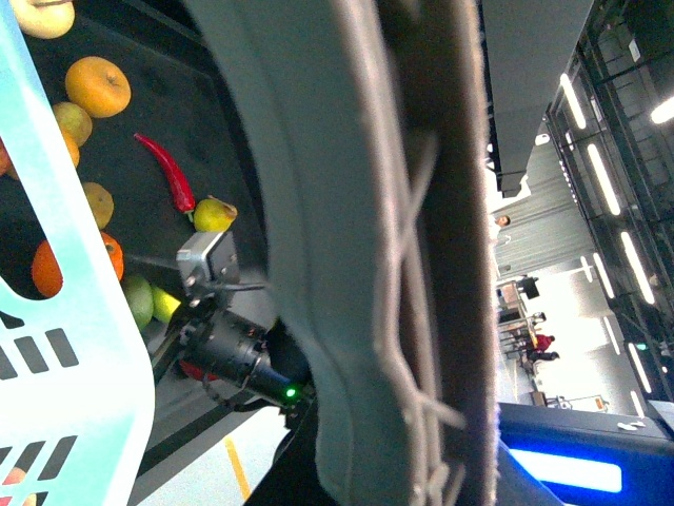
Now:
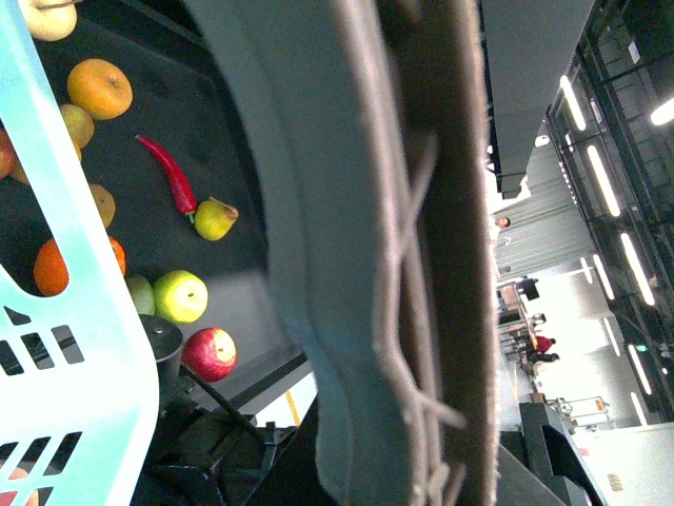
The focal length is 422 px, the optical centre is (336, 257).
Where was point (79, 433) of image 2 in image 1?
[74, 437]
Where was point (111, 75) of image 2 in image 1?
[109, 73]
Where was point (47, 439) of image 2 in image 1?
[42, 443]
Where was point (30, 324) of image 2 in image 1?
[23, 327]
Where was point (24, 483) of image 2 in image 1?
[19, 488]
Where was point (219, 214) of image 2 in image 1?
[218, 213]
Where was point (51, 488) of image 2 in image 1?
[46, 493]
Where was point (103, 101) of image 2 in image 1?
[101, 99]
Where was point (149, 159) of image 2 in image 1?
[147, 158]
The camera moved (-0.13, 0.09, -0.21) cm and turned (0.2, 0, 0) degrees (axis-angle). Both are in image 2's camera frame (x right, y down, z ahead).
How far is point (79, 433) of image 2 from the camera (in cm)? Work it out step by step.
In image 1: (74, 437)
Lens distortion: small
Corrected for the turn = (74, 437) rotated by (-0.2, 0, 0) degrees = (74, 439)
Disparity in y = 439 - 433 = 6 px, too small to triangulate
Estimated depth ≈ 21.1 cm
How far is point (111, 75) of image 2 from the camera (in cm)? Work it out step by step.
In image 1: (109, 73)
Lens distortion: small
Corrected for the turn = (109, 73) rotated by (-0.2, 0, 0) degrees = (109, 75)
Disparity in x = 109 - 111 = -2 px, too small to triangulate
Estimated depth ≈ 58.6 cm
